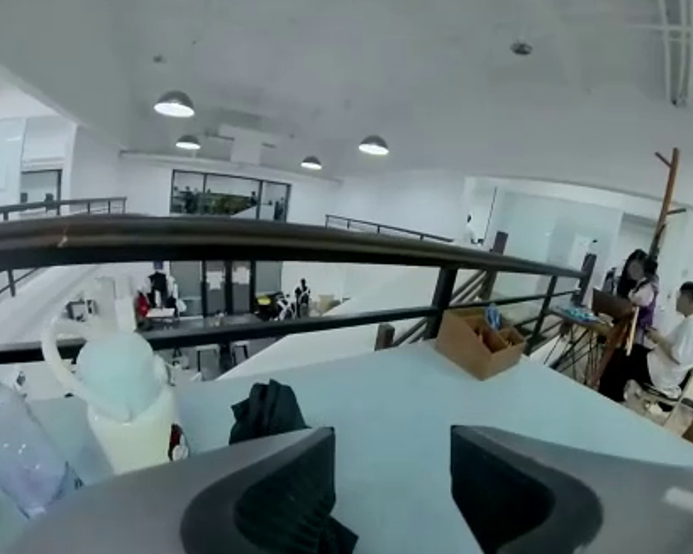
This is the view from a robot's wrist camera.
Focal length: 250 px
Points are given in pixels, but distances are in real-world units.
Tell me the distance between pixel [419, 116] and pixel [505, 292].
3.77 metres.
What is the direct line distance between pixel [161, 266] and pixel [507, 224]?
8.59 metres.
Report the depth value at the table at [543, 426]. Not visible? Then just say "null".
0.35 metres.
